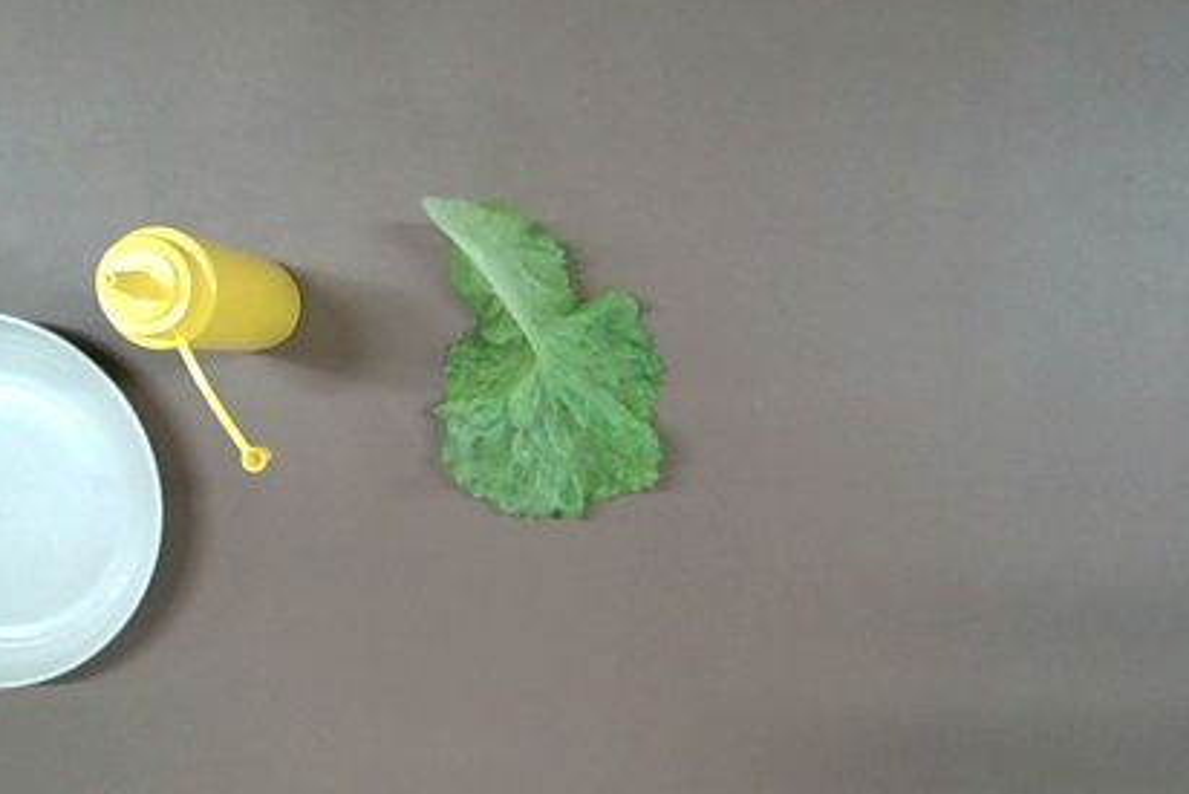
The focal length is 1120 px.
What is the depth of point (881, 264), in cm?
55.0
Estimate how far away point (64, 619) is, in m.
0.594
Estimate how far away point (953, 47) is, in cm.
53.5
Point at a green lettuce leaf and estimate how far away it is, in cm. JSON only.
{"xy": [555, 376], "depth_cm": 54.7}
